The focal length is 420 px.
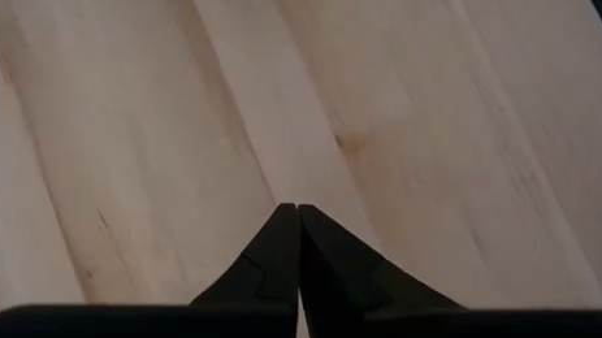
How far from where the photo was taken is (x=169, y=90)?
25.5 centimetres

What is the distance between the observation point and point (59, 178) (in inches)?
10.28

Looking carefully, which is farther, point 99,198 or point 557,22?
point 99,198

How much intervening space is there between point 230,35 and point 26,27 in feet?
0.475

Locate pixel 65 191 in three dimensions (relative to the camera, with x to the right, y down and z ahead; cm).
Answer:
(-15.3, 1.5, 26.0)

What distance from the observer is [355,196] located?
24.4 cm

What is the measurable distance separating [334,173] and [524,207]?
0.335 ft

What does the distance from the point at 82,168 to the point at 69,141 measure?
0.067ft

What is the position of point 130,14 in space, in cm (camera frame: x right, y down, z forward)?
(-11.0, -9.9, 25.9)

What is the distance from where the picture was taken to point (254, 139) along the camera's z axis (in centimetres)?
25.0

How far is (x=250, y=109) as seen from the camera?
0.250 m

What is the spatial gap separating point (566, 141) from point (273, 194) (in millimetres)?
160

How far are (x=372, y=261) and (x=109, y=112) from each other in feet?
0.767

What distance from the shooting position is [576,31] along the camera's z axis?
9.27 inches

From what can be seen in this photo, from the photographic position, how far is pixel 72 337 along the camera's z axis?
3.3cm

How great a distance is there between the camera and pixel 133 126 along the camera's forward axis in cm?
25.7

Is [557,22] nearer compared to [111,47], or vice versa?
[557,22]

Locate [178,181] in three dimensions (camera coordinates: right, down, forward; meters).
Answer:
(-0.075, 0.008, 0.253)

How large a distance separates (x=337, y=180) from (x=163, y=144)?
0.356 feet

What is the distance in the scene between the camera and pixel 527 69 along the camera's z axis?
0.779 ft
